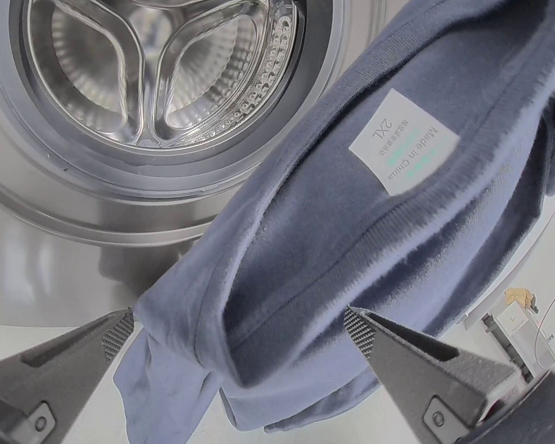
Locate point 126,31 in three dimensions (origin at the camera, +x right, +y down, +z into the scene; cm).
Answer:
(-24.9, -33.1, 25.1)

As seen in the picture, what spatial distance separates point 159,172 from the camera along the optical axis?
22.3 centimetres

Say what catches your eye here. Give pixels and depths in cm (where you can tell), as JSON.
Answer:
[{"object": "garment", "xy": [427, 80]}, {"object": "drum", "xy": [156, 28], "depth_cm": 27.5}]

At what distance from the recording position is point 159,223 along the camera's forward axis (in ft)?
0.79

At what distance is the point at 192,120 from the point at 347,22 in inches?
14.98

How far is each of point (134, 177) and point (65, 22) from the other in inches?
13.85

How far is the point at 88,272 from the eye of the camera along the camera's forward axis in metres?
0.22

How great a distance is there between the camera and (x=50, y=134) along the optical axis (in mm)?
116

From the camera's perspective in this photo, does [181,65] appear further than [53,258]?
Yes

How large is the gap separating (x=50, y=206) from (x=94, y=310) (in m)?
0.22

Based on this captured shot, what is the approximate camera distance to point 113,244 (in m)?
0.21

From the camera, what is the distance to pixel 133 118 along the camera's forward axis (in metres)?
0.38

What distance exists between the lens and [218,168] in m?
0.25

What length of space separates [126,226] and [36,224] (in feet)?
0.32

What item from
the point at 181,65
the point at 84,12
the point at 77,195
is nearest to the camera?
the point at 77,195

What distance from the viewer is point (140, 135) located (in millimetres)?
412

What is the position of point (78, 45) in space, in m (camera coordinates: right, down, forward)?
(-0.333, -0.304, 0.220)
